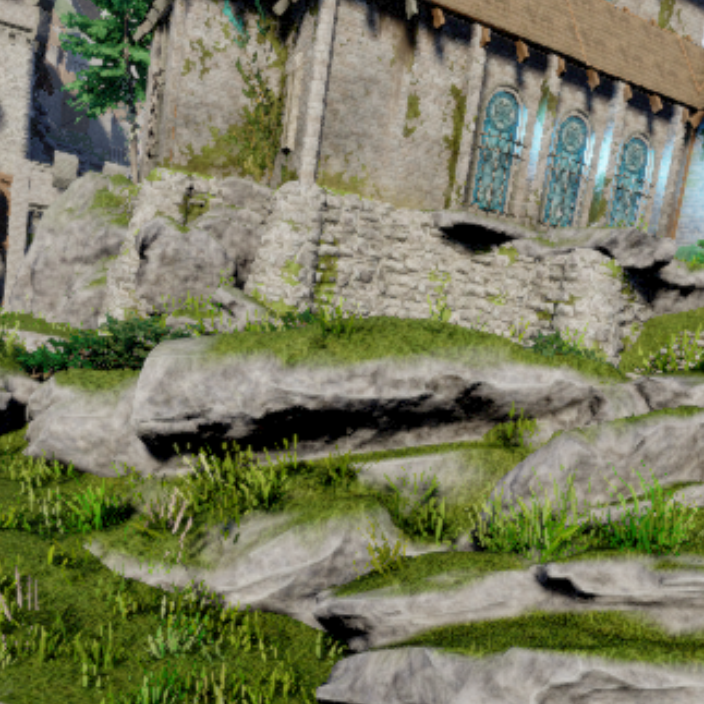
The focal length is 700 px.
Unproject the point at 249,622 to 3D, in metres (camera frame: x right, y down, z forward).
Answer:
(-1.26, 3.38, 8.45)

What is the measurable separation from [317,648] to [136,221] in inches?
640

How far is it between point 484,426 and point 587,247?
34.8 feet

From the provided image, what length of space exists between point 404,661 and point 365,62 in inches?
737

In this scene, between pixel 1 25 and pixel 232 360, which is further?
pixel 1 25

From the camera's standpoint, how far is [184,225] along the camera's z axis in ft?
67.4

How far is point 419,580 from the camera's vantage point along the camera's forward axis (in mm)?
6584

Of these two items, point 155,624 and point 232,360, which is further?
point 232,360

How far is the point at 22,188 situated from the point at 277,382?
141 feet

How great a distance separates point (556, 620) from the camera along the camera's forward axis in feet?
18.6

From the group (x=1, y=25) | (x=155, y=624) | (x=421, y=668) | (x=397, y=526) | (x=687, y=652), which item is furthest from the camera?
(x=1, y=25)

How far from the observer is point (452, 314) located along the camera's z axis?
69.0ft

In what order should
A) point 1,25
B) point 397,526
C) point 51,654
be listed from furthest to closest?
point 1,25 > point 397,526 > point 51,654

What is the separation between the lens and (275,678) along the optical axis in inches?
287

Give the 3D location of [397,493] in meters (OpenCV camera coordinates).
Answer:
(0.59, 1.82, 8.65)

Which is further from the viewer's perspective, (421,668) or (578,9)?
(578,9)

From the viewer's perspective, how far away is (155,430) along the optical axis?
1067 cm

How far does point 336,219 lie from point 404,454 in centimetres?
1168

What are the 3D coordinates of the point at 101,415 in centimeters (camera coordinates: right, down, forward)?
(-412, 111, 1171)

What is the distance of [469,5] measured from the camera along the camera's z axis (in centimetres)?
2184

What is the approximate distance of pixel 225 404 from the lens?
33.4 feet

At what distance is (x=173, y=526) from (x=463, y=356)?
4699mm

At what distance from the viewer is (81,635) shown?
7.62m
